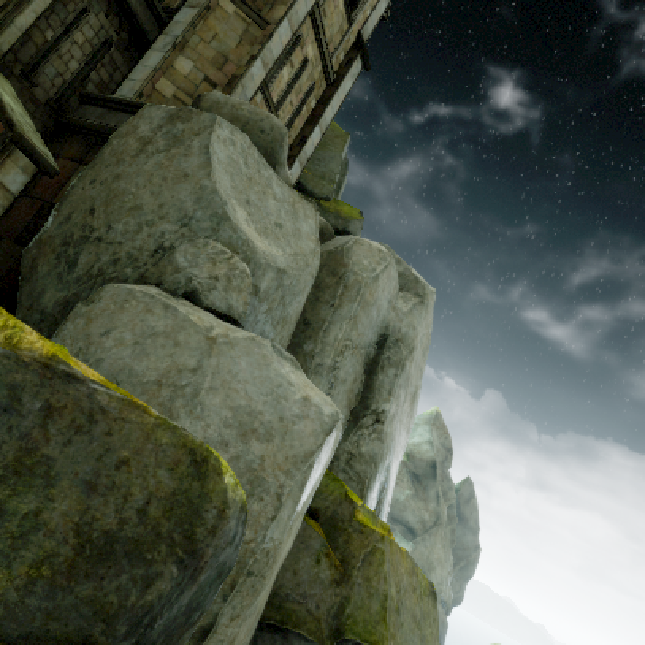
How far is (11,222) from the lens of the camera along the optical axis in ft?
36.1

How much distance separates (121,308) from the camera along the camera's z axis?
7.30 m

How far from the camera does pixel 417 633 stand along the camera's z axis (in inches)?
411

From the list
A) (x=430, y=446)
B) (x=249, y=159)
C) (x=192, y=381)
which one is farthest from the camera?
(x=430, y=446)

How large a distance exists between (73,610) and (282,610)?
25.9ft

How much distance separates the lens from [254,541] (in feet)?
19.9

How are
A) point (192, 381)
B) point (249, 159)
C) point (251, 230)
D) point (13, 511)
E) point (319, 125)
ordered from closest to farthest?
point (13, 511), point (192, 381), point (251, 230), point (249, 159), point (319, 125)

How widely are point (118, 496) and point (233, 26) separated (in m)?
14.7

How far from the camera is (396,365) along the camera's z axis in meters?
15.2

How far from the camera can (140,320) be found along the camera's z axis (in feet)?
23.6

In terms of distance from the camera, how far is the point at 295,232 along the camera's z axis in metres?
11.4

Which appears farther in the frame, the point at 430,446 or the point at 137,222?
the point at 430,446

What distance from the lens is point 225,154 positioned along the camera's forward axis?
10.0 meters

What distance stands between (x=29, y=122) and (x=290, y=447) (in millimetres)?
7434

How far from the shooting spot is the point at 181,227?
8830 mm

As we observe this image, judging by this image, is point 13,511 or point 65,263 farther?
point 65,263

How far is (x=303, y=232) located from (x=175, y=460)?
958 cm

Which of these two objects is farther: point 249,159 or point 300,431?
point 249,159

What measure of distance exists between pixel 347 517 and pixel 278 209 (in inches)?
268

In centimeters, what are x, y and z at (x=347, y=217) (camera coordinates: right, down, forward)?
(99, -437, 2095)

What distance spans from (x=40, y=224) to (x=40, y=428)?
404 inches

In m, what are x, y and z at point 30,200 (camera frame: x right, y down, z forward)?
(-6.69, -2.80, 11.20)

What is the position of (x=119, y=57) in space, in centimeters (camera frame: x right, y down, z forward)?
(-545, -709, 1306)
